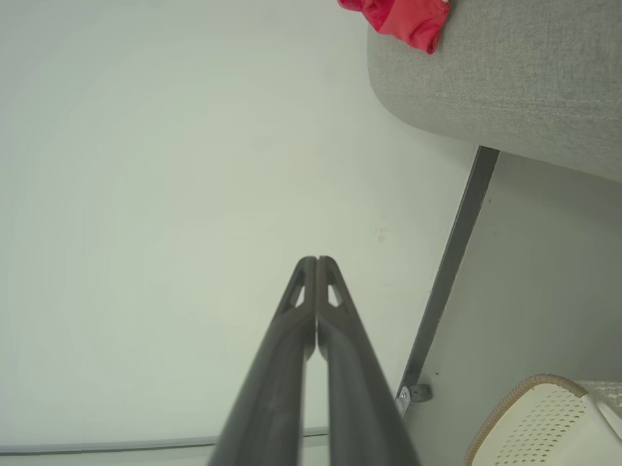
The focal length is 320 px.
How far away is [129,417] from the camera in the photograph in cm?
78.6

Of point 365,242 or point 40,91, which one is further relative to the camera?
point 365,242

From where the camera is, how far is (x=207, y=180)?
572mm

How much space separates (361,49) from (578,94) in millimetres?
427

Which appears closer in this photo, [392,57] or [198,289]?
[392,57]

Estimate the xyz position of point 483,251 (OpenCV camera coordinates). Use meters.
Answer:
(0.374, 0.039, 0.662)

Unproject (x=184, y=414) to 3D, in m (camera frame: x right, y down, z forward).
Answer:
(-0.337, 0.484, 0.821)

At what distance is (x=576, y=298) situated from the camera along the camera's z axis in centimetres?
44.9

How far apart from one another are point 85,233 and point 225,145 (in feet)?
0.968

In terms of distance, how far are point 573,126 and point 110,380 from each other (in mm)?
917

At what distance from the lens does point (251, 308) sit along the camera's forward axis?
704 mm

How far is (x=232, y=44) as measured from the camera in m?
0.491

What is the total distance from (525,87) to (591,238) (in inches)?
15.55

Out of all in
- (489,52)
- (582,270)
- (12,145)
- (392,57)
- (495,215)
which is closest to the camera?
(489,52)

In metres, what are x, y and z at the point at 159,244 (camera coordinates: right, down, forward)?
(-0.283, 0.023, 0.607)

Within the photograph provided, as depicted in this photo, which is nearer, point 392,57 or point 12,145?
point 392,57

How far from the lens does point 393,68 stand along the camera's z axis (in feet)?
1.146

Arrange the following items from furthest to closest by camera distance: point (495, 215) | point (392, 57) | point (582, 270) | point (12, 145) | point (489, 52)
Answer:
point (495, 215), point (12, 145), point (582, 270), point (392, 57), point (489, 52)

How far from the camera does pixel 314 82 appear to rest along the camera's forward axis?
52.7 cm

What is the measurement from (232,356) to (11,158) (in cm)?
55.8

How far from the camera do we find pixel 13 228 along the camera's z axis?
1.798ft

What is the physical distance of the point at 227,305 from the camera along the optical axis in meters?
0.692

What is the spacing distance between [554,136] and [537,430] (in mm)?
463
